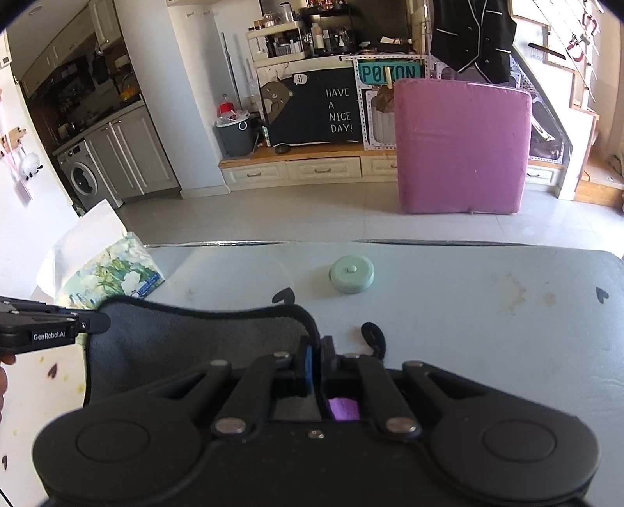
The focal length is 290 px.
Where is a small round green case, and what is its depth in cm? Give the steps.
Location: (352, 274)
Edge pixels: (328, 274), (374, 274)
Apparent size = 374 − 328 = 46 px
True size ≈ 5.2 cm
Depth = focal length × true size / apparent size = 290 × 5.2 / 46 = 32.8 cm
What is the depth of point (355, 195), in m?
1.741
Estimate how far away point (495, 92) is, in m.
1.015
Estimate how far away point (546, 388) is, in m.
0.198
